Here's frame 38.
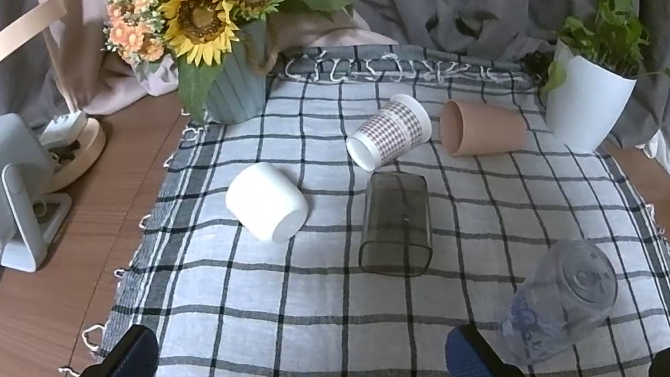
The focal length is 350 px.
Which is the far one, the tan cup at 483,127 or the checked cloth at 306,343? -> tan cup
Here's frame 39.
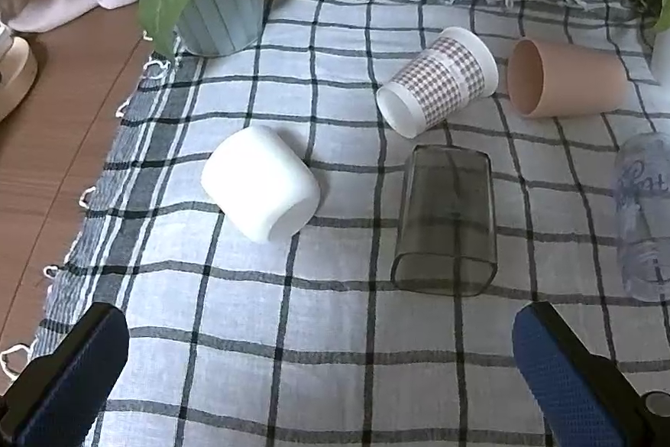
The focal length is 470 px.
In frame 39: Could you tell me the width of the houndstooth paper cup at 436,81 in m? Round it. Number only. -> 0.06
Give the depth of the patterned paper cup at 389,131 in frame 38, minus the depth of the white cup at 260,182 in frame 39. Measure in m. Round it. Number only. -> 0.08
